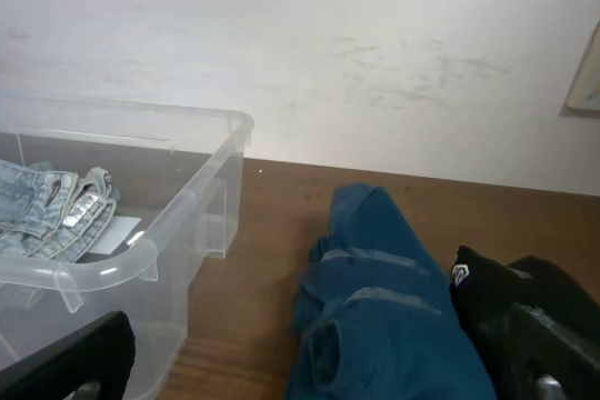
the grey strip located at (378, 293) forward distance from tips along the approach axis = 0.133 m
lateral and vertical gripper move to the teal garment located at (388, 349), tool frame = 0.046 m right, 0.088 m down
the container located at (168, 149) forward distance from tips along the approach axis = 0.336 m
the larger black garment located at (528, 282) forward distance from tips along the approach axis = 0.178 m
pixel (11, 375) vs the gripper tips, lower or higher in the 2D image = lower
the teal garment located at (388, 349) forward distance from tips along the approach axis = 0.076 m
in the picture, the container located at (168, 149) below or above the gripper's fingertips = above
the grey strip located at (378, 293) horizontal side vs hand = right
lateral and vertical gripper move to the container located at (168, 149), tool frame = 0.163 m left, 0.052 m down
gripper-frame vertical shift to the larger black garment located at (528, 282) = 0.121 m down
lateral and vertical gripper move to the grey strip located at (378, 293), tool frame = 0.051 m right, 0.096 m down
